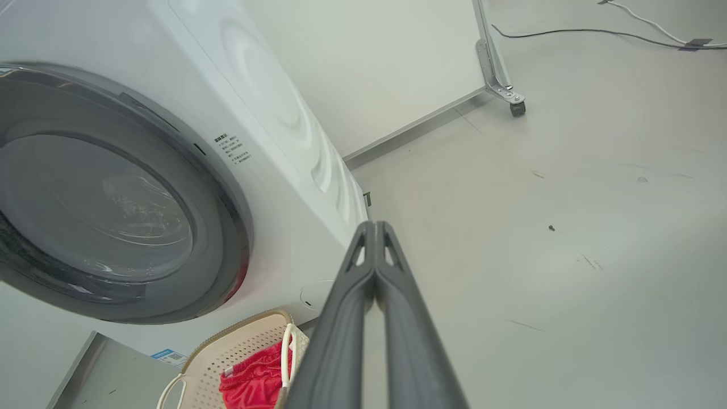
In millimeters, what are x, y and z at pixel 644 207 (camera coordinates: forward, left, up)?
(379, -405, -8)

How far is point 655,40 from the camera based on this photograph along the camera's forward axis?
0.556 meters

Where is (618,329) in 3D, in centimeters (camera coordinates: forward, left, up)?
(32.0, -31.1, -15.2)

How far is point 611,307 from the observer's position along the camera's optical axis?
0.332m

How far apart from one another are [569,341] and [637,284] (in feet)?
0.358

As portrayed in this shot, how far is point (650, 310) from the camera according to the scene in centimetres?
31.0

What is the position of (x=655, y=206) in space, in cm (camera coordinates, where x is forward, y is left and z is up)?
(36.9, -41.1, -0.6)

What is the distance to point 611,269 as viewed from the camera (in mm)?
357

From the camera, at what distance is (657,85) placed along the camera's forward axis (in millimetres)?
491

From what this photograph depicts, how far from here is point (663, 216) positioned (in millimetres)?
352

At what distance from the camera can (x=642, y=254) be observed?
0.343m

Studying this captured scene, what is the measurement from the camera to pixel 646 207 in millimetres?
377

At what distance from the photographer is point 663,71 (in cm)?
49.6
